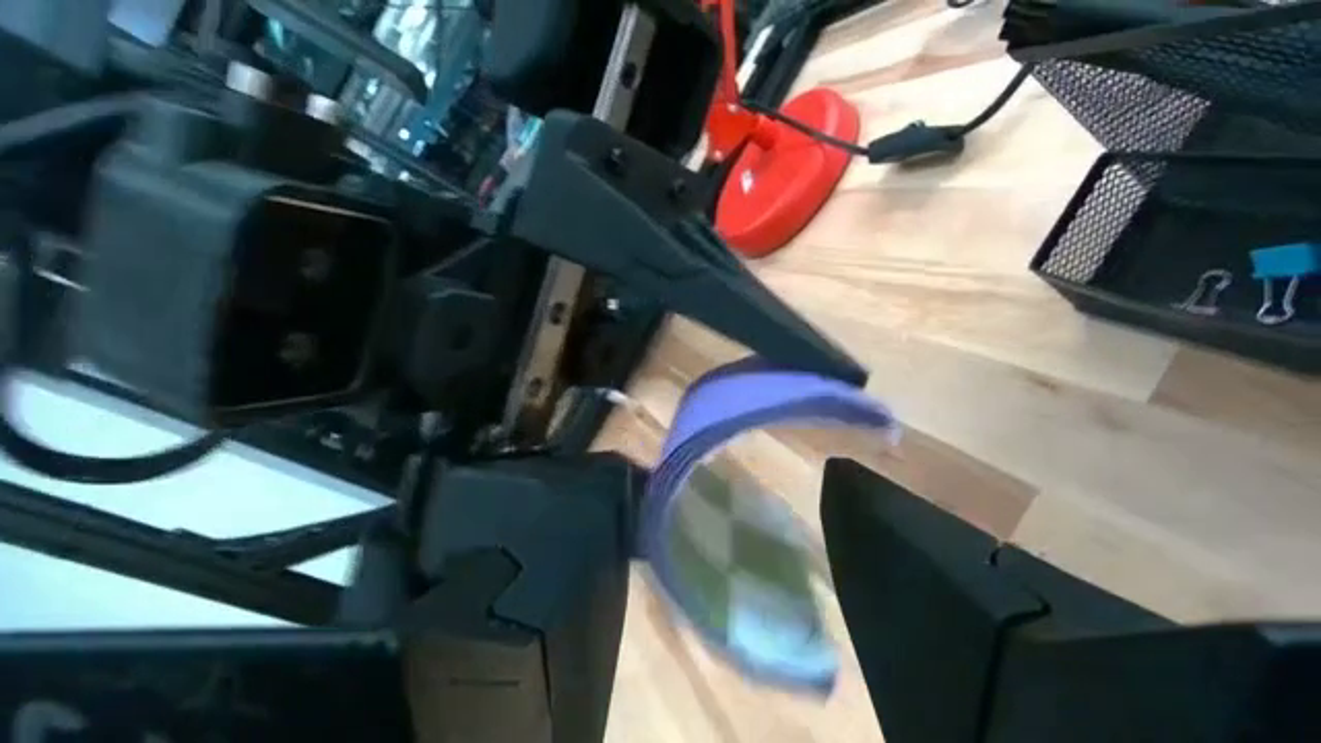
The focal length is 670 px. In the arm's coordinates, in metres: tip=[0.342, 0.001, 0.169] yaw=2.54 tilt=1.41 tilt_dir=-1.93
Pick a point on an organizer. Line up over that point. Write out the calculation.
Organizer: at (1171, 215)
Going straight down, the gripper lands: below the picture
Offset right in the picture ≈ 0.082 m
Offset up in the picture ≈ 0.167 m
Picture right, in the arm's axes = (cos(yaw), sin(yaw)) = (cos(2.54), sin(2.54)) = (-0.824, 0.566)
Picture up, in the arm's axes = (-sin(yaw), cos(yaw)) = (-0.566, -0.824)
Move = offset right × picture right + offset up × picture up = 0.082 × (-0.824, 0.566) + 0.167 × (-0.566, -0.824) = (-0.162, -0.091) m
New position = tip + move = (0.342, 0.001) + (-0.162, -0.091) = (0.180, -0.090) m
Distance to move = √((-0.162)² + (-0.091)²) = 0.186 m
Lined up before moving (within 0.02 m)? 0.186 ≥ 0.02, so no
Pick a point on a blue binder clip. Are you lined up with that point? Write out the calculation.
Blue binder clip: at (1286, 261)
Going straight down, the gripper lands: below the picture
Offset right in the picture ≈ 0.090 m
Offset up in the picture ≈ 0.119 m
Picture right, in the arm's axes = (cos(yaw), sin(yaw)) = (cos(2.54), sin(2.54)) = (-0.824, 0.566)
Picture up, in the arm's axes = (-sin(yaw), cos(yaw)) = (-0.566, -0.824)
Move = offset right × picture right + offset up × picture up = 0.090 × (-0.824, 0.566) + 0.119 × (-0.566, -0.824) = (-0.142, -0.047) m
New position = tip + move = (0.342, 0.001) + (-0.142, -0.047) = (0.200, -0.046) m
Distance to move = √((-0.142)² + (-0.047)²) = 0.150 m
Lined up (within 0.02 m)? 0.150 ≥ 0.02, so no
